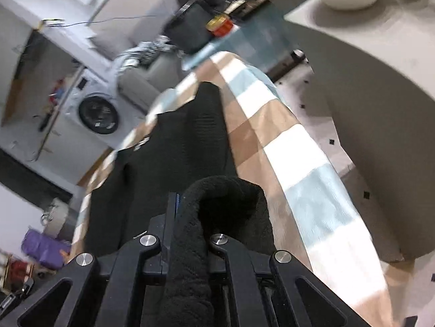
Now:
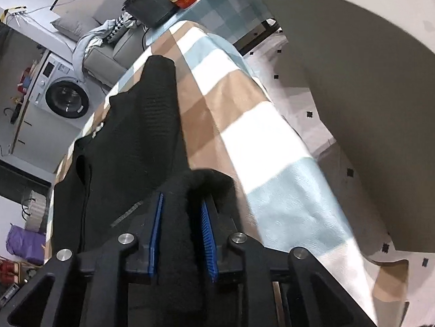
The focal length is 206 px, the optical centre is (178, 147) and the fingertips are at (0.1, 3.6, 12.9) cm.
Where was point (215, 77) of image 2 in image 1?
[257, 103]
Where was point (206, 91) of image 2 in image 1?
[250, 115]
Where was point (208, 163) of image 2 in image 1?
[252, 172]
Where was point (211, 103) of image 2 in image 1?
[255, 124]
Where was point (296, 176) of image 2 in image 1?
[320, 178]
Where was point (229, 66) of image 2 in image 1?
[269, 96]
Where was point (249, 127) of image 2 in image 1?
[285, 142]
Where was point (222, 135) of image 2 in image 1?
[265, 149]
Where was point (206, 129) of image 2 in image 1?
[251, 145]
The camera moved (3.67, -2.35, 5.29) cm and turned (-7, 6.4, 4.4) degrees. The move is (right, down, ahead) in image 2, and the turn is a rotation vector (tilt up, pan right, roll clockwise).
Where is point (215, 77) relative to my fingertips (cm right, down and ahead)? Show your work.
Match in image 1: (257, 103)
Lens distortion: too large to triangulate
Estimated depth ≈ 24.8 cm
Right of the camera ≈ 4.7 cm
Down from the camera ≈ -8.9 cm
From the fingertips = (right, down, depth) - fingertips = (4.7, -8.9, 24.8) - (0.1, 3.6, 12.9) = (4.6, -12.5, 11.9) cm
Would closing now pinch that exact spot? no
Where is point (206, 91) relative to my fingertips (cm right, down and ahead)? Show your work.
Match in image 1: (250, 115)
Lens distortion: too large to triangulate
Estimated depth ≈ 24.7 cm
Right of the camera ≈ 3.5 cm
Down from the camera ≈ -6.9 cm
From the fingertips = (right, down, depth) - fingertips = (3.5, -6.9, 24.7) - (0.1, 3.6, 12.9) = (3.4, -10.5, 11.8) cm
Would closing now pinch that exact spot? no
